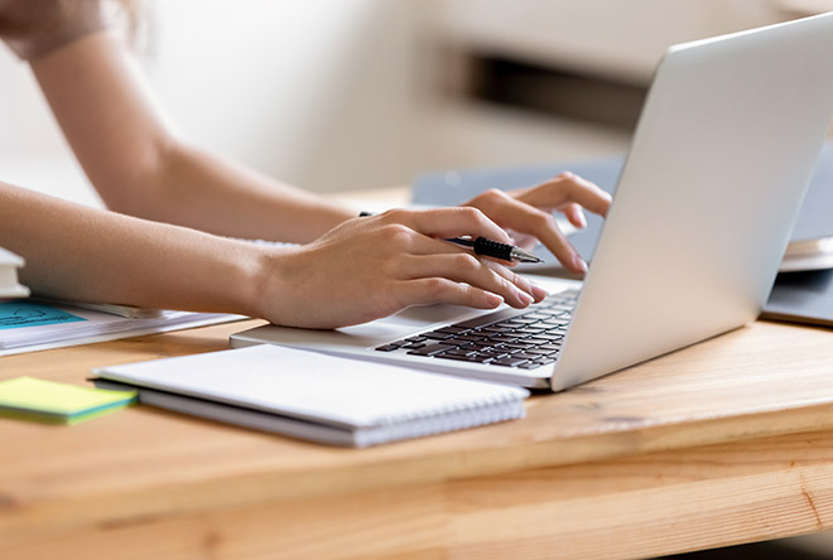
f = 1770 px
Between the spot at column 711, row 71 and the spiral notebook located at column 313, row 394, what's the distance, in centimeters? Approximately 27 cm.
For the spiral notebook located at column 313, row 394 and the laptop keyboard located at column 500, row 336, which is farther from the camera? The laptop keyboard is more distant.
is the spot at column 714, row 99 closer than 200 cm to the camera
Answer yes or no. Yes
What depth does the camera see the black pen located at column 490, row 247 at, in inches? 41 in, roughly.
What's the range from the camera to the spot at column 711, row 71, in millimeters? Roughly 922 mm from the viewpoint.
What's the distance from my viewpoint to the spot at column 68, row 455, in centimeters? Close to 84 cm.
